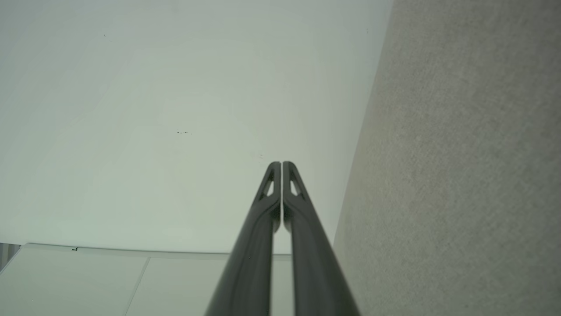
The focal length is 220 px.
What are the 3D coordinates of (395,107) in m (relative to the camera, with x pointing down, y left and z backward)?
(-0.060, -0.149, -0.272)

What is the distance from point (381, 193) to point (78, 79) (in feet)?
2.779

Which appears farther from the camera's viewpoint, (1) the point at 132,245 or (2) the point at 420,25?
(1) the point at 132,245

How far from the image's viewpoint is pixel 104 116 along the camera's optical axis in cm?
67.7

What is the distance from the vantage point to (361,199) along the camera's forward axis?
0.395 metres

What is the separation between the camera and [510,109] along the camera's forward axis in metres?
0.129

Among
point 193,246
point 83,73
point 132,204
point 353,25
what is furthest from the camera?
point 193,246

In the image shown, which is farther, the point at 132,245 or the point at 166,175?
the point at 132,245

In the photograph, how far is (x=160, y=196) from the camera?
88.7cm

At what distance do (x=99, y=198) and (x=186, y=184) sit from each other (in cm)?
43.5

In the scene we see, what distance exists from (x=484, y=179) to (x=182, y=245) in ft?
4.083

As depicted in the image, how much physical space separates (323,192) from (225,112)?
467 mm

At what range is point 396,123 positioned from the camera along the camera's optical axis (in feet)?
0.887

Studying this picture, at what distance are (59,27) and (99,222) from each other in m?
0.888

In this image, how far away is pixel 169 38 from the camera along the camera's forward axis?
53.4 cm

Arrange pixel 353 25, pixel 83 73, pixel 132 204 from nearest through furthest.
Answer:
pixel 353 25, pixel 83 73, pixel 132 204

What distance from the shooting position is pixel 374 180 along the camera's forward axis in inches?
13.13

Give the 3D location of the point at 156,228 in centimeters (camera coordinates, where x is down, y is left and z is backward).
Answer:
(36.1, 59.4, -102.6)

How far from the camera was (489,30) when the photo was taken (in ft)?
0.468

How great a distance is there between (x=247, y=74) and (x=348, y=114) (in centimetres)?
30.7

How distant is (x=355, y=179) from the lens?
0.435 m

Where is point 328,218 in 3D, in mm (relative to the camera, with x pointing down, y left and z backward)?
(271, -207, -902)

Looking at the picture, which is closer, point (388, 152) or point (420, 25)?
point (420, 25)
